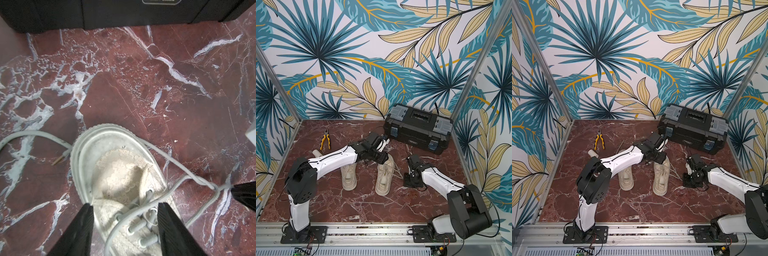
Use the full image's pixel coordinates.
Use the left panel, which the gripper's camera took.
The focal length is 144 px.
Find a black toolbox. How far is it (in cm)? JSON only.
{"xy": [98, 13], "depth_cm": 19.2}
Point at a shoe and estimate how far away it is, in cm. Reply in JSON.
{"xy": [115, 155], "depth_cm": 15.2}
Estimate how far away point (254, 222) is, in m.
0.228
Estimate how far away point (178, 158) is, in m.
0.218
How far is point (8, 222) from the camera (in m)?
0.163
